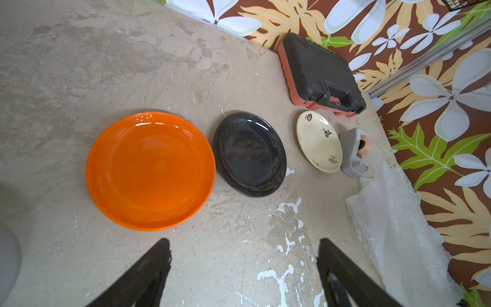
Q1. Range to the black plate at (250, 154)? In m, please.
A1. Roughly 0.315 meters

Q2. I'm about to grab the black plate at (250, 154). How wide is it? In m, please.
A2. Roughly 0.150 meters

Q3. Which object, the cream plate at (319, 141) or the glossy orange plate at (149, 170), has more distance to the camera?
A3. The cream plate

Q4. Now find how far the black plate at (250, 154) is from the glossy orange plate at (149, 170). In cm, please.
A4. Roughly 16.3 centimeters

